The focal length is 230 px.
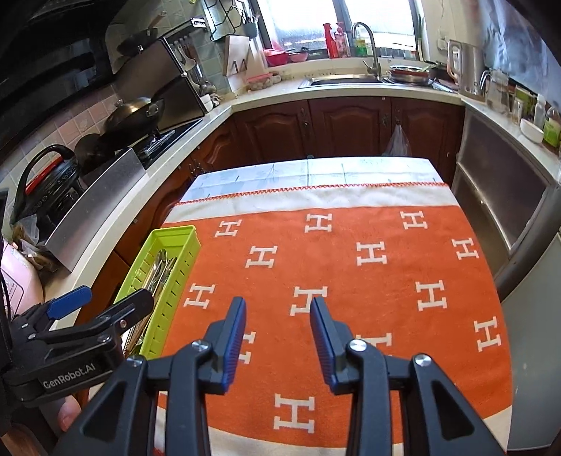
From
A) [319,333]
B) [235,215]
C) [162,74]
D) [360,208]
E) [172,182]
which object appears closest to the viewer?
[319,333]

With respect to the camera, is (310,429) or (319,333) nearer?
(319,333)

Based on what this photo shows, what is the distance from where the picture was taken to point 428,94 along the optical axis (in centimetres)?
68.4

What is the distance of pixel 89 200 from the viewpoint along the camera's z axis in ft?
1.21

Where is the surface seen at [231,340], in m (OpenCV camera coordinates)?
(-0.020, 0.044, 0.079)

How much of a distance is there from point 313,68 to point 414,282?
4.650 ft

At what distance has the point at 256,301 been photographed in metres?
0.30

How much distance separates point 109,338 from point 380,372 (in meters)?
0.12

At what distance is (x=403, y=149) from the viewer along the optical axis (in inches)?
34.16

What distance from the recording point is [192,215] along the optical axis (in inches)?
19.50

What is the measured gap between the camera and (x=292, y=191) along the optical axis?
0.47 metres

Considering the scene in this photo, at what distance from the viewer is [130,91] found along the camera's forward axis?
2.539 feet

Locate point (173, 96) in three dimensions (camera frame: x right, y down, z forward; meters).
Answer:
(-0.479, -0.609, 0.808)

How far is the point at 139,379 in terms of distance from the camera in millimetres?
50

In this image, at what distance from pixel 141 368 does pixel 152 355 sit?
0.883ft

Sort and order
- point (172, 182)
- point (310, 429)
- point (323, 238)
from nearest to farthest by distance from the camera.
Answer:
point (310, 429) → point (323, 238) → point (172, 182)

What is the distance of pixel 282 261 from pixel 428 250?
0.24 meters

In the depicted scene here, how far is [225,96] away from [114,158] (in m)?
0.78

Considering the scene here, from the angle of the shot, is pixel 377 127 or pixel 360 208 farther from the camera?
pixel 377 127

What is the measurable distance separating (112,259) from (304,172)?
1.637ft

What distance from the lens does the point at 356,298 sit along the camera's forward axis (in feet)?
0.90

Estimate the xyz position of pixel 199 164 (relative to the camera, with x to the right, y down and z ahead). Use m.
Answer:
(-0.285, -0.229, 0.741)

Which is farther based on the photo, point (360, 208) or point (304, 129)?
point (304, 129)
